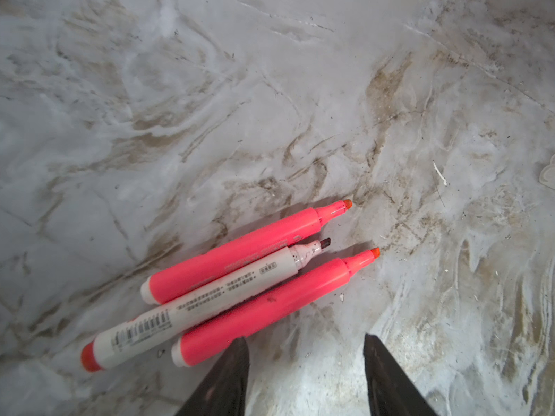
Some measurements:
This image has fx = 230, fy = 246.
distance gripper fingertips→the white pen at (203, 305)? About 58 mm.
